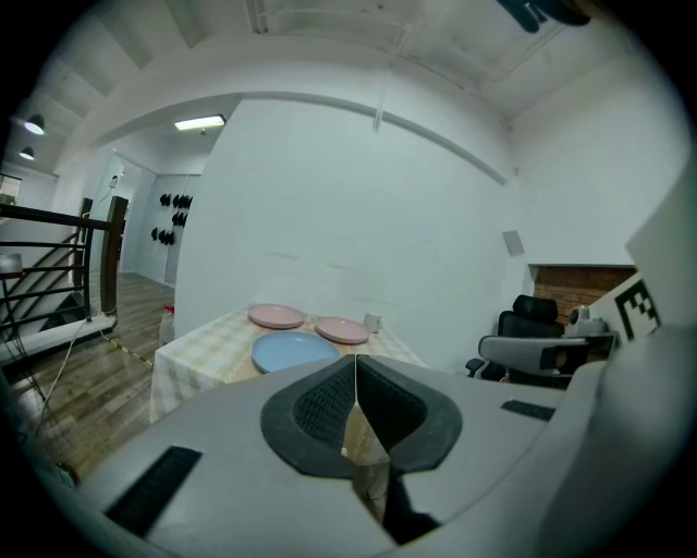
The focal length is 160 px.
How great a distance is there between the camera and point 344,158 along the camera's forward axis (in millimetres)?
858

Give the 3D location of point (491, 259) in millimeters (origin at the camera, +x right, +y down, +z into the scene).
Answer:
(1114, -138, 1073)

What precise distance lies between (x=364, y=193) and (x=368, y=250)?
0.334m

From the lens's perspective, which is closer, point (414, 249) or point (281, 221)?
point (281, 221)

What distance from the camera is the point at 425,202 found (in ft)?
3.124

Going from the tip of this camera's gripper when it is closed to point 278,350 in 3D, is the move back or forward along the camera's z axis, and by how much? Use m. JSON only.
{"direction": "forward", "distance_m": 0.322}

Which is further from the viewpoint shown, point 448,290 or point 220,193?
point 448,290

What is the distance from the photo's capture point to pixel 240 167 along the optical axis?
2.501ft

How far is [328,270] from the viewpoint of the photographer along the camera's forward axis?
2.885ft

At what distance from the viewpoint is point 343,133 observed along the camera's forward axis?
847mm

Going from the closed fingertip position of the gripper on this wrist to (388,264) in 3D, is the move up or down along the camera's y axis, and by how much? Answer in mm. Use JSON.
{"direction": "up", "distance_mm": 128}

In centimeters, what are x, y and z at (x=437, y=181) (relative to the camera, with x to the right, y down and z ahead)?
(58.8, -66.0, 96.3)

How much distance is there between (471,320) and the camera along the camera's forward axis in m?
1.062

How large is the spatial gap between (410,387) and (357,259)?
2.785 ft

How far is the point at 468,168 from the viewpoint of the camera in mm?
1010

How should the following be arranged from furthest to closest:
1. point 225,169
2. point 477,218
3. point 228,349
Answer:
point 477,218 > point 225,169 > point 228,349

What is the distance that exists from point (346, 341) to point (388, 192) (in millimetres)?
851

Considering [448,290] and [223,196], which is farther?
[448,290]

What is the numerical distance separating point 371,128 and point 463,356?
5.901 feet

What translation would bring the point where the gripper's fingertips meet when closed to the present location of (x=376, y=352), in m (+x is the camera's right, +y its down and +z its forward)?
(0.085, 0.233, 0.477)

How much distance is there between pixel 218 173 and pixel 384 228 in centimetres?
108.1

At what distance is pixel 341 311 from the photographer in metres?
0.899

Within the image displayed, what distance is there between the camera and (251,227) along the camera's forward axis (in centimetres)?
80.1

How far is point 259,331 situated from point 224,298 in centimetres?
47.5

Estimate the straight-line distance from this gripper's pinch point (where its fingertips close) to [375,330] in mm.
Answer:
724

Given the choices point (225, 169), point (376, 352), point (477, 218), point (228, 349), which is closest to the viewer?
point (228, 349)

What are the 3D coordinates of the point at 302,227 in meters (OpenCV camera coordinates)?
(-0.266, -0.270, 0.845)
